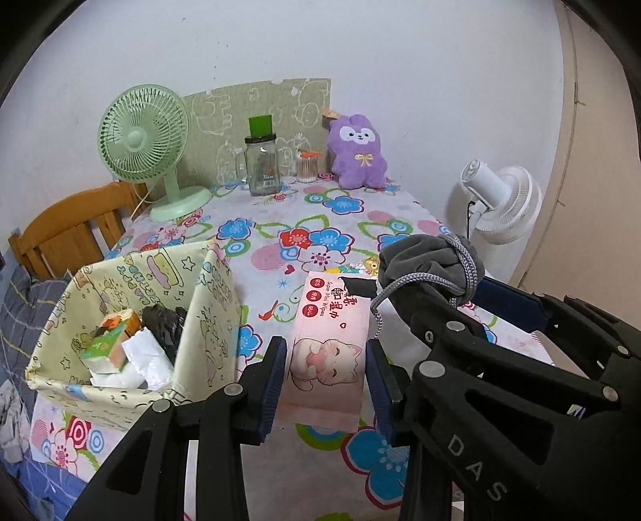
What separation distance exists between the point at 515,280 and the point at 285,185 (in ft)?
4.269

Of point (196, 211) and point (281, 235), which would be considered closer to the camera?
point (281, 235)

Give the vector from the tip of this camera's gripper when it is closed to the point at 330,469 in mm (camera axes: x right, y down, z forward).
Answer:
(6, 111, 18)

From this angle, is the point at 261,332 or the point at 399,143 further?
the point at 399,143

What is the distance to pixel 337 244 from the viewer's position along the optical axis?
376 millimetres

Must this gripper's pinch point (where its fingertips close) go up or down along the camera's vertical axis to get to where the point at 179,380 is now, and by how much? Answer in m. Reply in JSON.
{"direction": "down", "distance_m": 0.018}

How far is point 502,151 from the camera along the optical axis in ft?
2.200

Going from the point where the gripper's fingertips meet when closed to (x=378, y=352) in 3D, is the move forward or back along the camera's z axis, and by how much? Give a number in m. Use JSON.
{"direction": "back", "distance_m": 0.032}

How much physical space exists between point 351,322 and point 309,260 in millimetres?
226

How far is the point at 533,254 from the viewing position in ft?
3.003

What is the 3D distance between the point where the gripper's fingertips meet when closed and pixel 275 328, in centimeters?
13.8

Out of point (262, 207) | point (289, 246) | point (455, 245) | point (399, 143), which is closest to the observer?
point (455, 245)

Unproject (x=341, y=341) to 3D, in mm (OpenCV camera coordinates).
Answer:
(9, 31, 121)

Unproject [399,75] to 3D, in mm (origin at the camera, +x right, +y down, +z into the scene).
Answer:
(217, -581, 492)

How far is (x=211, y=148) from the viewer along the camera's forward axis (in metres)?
0.558

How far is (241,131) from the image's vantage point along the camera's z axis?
0.547 m

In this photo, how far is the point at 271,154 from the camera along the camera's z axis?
49.0 cm

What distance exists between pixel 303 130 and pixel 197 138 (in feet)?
0.973

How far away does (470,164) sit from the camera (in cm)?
60.6

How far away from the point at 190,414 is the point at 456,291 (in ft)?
0.417

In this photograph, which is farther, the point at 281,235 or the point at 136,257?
the point at 281,235

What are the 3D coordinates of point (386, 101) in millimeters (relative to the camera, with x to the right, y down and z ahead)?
(180, -507, 546)

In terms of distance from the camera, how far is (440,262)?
0.387 feet

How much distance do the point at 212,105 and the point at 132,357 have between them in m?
0.627

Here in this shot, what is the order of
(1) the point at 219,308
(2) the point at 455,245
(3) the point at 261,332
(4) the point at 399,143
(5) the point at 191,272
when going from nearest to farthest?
(2) the point at 455,245 → (1) the point at 219,308 → (5) the point at 191,272 → (3) the point at 261,332 → (4) the point at 399,143

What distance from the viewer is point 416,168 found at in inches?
27.42

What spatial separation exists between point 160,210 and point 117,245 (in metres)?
0.139
